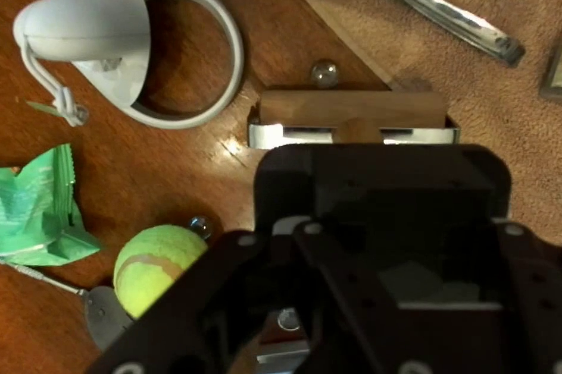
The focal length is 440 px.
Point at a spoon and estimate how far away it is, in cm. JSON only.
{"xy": [437, 12], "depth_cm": 28.7}
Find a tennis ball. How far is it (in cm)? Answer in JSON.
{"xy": [157, 267], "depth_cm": 26.2}
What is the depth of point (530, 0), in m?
0.290
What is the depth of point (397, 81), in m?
0.299
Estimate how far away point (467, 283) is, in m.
0.136
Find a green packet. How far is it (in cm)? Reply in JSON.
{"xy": [32, 207], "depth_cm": 26.8}
